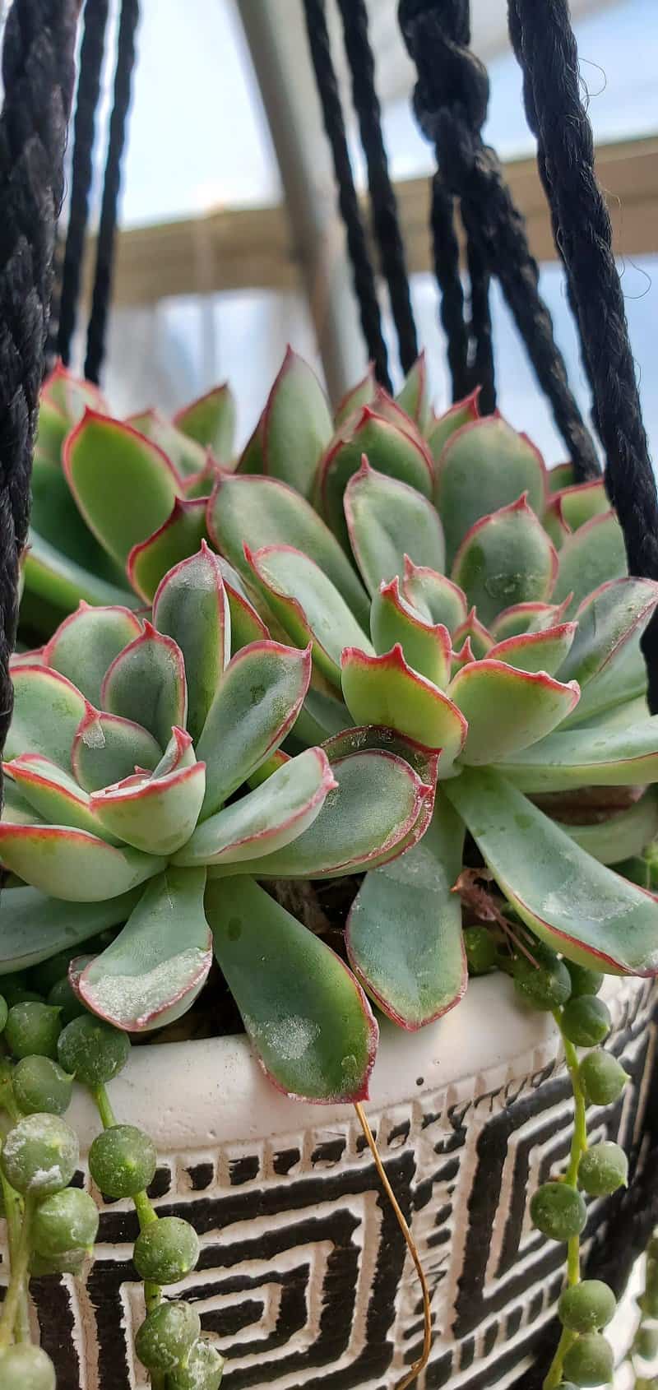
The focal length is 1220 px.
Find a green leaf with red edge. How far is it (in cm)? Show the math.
Location: (412, 928)
Edge pixels: (398, 1021), (440, 797)
Apparent size = √((440 - 398)² + (1021 - 797)²) = 228 px
Real size ≈ 4.3 cm
Distance from the camera = focal length × real size / apparent size = 1220 × 4.3 / 228 = 23.0 cm
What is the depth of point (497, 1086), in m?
0.231
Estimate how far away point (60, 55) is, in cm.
19.8
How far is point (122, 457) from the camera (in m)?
0.299
